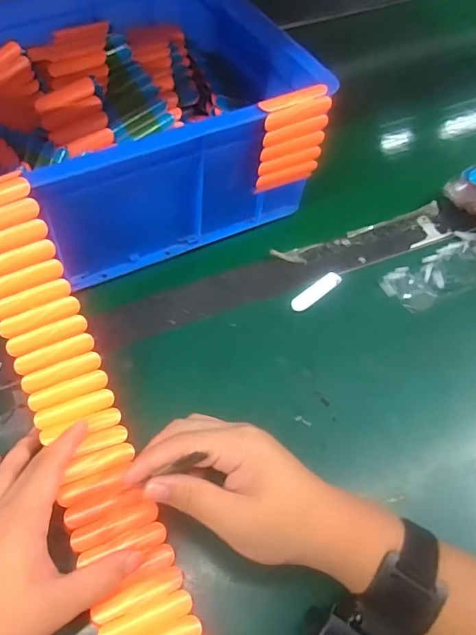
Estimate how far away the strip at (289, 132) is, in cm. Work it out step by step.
Endpoints: (325, 85), (256, 192)
True span ≈ 11.5 cm
Span in pixels = √((325 − 256)² + (192 − 85)²) = 127 px
Focal length ≈ 490 px
Depth = focal length × true span ÷ span in pixels = 490 × 11.5 ÷ 127 = 44.4 cm
